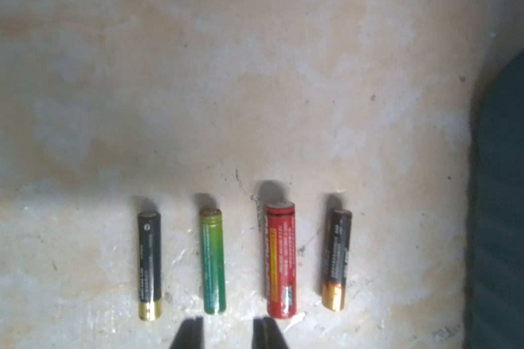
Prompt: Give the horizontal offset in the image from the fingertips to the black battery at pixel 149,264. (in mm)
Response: left: 37

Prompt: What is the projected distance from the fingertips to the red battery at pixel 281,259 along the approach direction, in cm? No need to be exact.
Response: 4

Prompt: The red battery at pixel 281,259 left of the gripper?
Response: No.

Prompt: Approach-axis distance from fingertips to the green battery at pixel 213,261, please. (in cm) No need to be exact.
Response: 4

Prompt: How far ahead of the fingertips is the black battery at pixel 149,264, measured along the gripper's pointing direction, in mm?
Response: 41

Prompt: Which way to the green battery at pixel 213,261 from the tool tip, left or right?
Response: left

